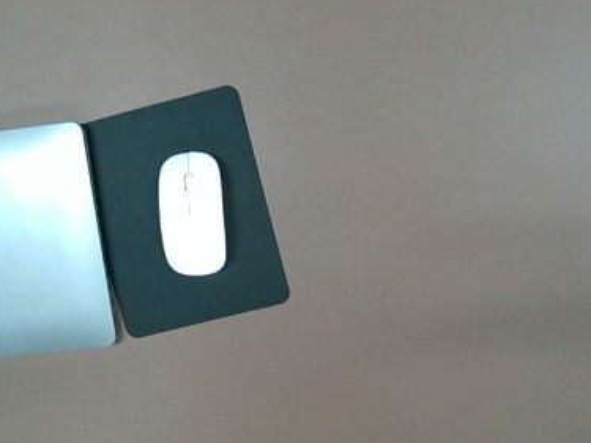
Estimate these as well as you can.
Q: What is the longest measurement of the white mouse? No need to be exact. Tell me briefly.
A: I make the white mouse about 11cm.
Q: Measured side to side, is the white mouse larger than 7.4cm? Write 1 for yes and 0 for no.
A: 0
